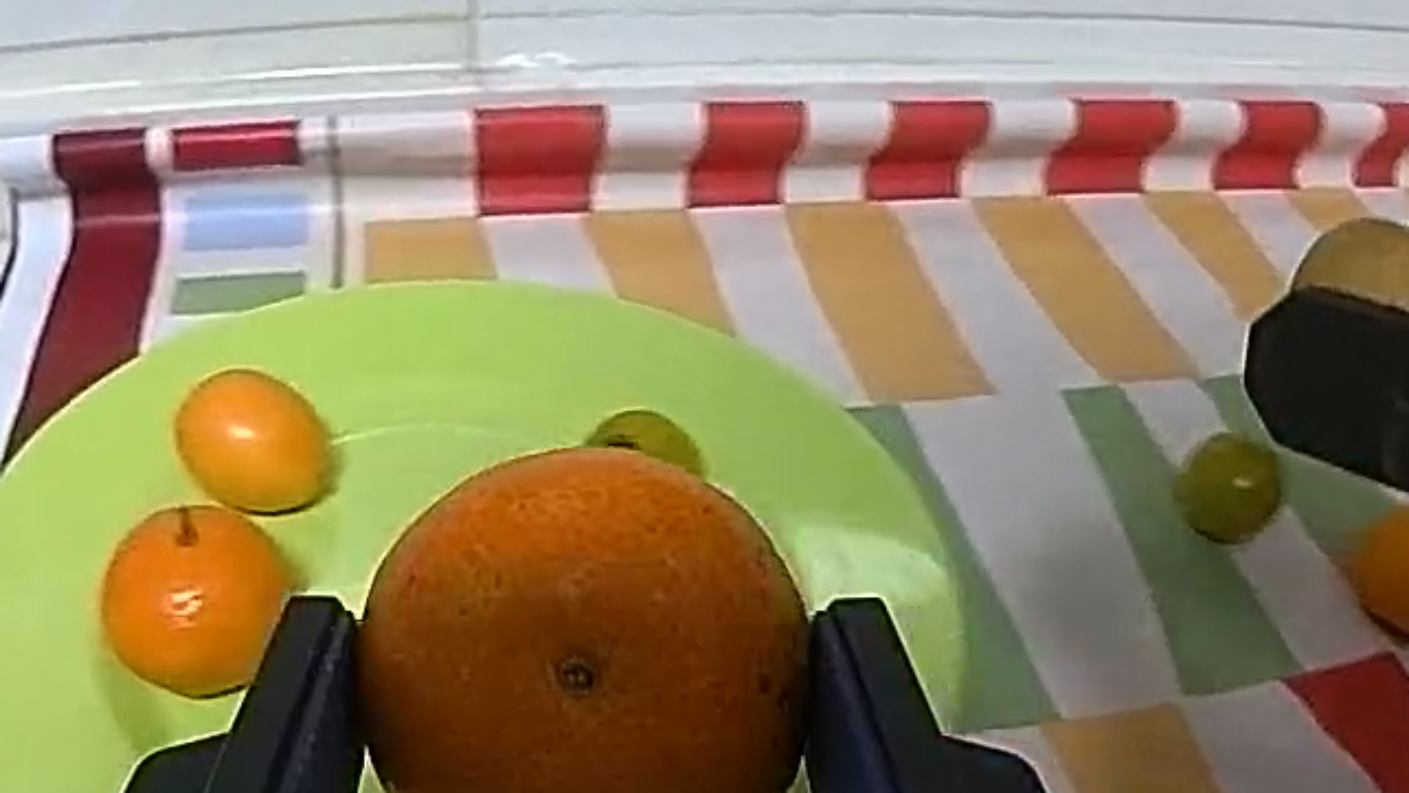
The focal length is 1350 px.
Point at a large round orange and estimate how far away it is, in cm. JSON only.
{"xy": [578, 664], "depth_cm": 10.3}
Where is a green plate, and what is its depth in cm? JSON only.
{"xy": [433, 387], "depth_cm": 35.4}
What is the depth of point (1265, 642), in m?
0.292
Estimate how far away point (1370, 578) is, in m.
0.292
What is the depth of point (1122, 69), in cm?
46.7
